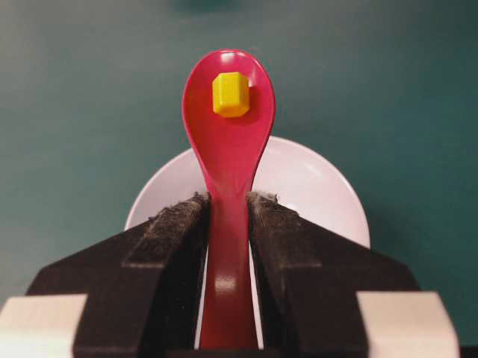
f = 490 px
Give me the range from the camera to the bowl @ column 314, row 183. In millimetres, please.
Maybe 335 millimetres.

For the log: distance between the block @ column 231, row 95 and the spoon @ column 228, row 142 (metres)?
About 0.015 metres apart.

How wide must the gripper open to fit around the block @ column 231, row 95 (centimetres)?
1.1 centimetres or so.

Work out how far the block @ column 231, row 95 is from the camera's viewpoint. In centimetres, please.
Roughly 14.8 centimetres.

